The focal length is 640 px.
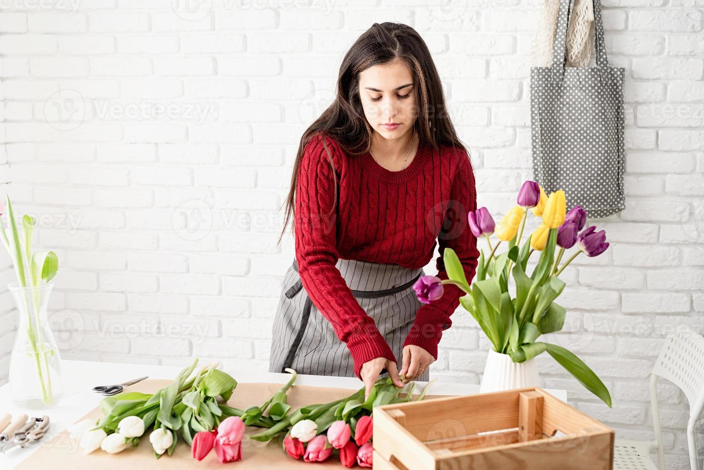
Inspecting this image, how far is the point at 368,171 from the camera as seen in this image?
1.45 metres

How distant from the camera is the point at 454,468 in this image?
27.6 inches

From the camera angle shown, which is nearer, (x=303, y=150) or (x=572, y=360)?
(x=572, y=360)

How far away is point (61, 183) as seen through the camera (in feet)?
7.99

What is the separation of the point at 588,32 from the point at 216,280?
154cm

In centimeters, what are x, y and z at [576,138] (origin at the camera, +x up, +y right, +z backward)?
(31, 72, -207)

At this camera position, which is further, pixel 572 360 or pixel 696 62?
pixel 696 62

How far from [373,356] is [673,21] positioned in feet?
5.21

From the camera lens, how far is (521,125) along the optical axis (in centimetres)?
216

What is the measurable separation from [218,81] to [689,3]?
1577 mm

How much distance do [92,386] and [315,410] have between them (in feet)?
1.72

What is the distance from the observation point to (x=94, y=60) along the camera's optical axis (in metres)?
2.35

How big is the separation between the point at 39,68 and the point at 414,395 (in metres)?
1.96

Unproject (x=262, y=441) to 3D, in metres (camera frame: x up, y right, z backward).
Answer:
(-0.33, -0.14, -1.03)

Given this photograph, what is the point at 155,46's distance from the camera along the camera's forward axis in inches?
90.8

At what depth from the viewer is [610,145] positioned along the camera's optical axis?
2055mm

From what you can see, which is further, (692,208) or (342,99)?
(692,208)

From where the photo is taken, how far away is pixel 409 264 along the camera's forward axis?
1.52 m

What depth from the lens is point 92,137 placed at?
2395 millimetres

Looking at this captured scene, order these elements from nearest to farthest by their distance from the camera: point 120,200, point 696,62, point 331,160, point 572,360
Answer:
1. point 572,360
2. point 331,160
3. point 696,62
4. point 120,200

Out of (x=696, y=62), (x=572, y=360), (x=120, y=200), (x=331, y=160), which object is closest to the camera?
(x=572, y=360)

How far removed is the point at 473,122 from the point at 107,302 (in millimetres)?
1534

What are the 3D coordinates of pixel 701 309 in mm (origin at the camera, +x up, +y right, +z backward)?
(-251, 1179, -2162)
